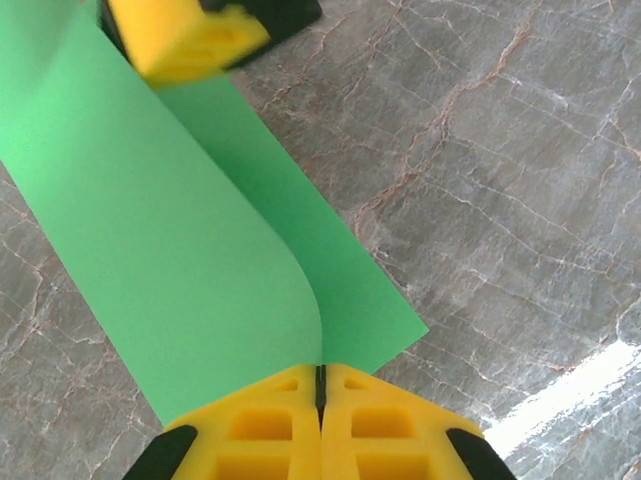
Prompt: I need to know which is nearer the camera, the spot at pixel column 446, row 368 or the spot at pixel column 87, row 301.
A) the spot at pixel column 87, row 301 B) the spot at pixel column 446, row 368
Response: B

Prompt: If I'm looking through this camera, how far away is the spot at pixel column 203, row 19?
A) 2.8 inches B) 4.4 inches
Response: A

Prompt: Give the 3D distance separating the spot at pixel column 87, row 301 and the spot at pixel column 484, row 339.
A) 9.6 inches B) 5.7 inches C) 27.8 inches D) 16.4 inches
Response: B

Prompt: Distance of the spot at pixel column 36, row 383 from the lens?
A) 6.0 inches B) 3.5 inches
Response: A

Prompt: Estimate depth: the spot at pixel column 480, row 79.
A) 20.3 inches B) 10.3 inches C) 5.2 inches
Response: C

